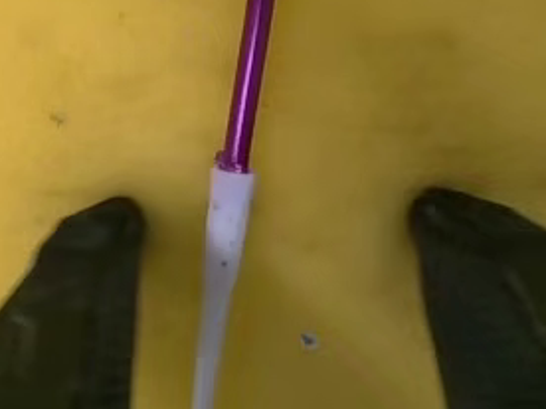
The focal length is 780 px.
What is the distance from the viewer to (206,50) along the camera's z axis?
3.49 inches

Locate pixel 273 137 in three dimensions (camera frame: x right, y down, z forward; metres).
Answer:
(0.000, -0.008, 0.092)

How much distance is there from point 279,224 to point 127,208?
19 millimetres

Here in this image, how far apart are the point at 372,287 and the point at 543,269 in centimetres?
2.6

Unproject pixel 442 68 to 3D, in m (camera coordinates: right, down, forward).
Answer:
(0.019, -0.016, 0.090)

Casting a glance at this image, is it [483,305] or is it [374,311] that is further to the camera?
[374,311]

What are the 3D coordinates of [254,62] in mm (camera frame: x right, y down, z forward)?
(-2, -16, 88)

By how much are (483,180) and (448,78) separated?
0.01m

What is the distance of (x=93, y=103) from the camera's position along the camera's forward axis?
0.09 metres

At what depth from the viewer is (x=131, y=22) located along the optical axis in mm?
87

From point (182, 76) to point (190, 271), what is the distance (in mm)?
25

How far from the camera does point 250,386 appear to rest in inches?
4.04

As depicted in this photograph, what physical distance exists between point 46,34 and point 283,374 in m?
0.05

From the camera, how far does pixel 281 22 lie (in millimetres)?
88

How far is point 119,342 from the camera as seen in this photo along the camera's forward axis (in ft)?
0.26

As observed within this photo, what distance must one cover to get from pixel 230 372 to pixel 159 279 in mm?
15

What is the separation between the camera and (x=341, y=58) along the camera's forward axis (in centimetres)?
8.9

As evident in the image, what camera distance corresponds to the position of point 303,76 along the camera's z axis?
0.294 feet

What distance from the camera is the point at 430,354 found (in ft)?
0.33
